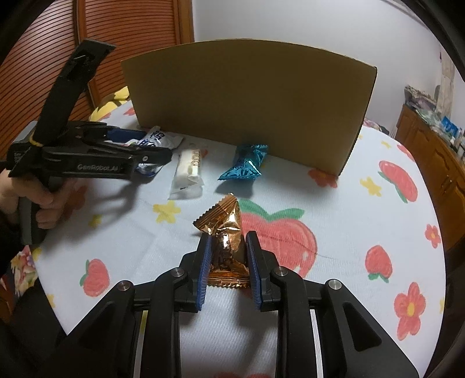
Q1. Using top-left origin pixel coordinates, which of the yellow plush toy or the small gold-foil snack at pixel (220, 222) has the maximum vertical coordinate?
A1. the small gold-foil snack

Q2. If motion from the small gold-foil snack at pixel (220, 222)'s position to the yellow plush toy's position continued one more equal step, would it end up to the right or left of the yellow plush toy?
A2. left

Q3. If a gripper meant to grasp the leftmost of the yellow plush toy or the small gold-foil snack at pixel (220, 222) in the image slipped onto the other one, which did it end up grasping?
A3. the small gold-foil snack

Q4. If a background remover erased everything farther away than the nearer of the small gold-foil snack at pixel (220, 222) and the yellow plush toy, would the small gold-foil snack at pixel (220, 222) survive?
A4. yes

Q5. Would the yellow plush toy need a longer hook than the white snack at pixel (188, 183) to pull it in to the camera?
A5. yes

